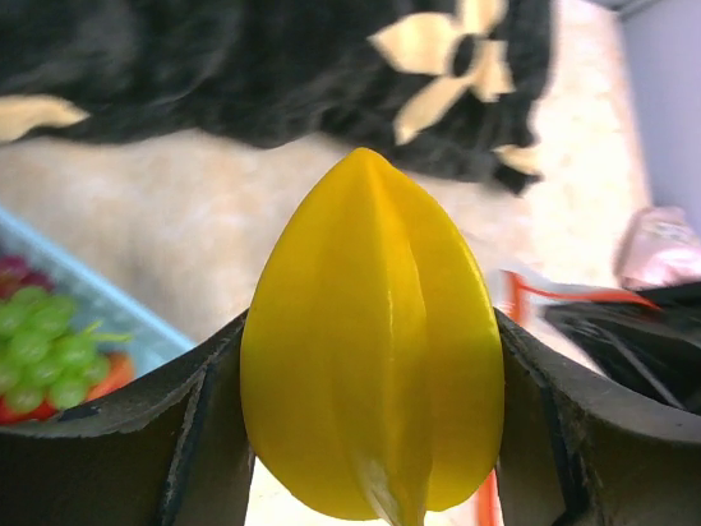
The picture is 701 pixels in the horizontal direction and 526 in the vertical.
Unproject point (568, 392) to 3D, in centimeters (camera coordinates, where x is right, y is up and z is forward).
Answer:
(3.7, -2.2, 8.3)

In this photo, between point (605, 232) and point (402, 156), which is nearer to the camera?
point (402, 156)

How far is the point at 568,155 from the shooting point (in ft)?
2.163

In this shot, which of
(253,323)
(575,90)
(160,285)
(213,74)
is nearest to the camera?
(253,323)

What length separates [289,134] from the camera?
1.277 ft

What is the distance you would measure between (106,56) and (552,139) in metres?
0.544

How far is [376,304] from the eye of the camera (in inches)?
3.97

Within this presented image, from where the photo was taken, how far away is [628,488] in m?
0.059

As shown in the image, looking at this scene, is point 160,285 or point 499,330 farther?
point 160,285

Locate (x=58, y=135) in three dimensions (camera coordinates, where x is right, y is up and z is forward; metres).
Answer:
(-0.192, 0.083, 0.332)

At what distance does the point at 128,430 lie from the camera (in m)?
0.066

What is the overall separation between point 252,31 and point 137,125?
105mm

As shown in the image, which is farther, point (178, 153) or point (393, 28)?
point (178, 153)

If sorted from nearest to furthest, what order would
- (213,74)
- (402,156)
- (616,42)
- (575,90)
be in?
1. (213,74)
2. (402,156)
3. (575,90)
4. (616,42)

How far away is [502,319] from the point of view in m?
0.130

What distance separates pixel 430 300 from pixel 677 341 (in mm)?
160

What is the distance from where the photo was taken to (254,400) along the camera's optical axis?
0.114 metres

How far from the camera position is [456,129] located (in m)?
0.442

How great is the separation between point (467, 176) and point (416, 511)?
42.7 cm

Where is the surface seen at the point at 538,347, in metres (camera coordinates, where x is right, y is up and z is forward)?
(0.041, -0.019, 0.108)

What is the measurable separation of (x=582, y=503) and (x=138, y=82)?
1.083ft

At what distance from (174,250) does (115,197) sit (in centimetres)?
5.7

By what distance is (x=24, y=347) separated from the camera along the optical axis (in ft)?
0.899
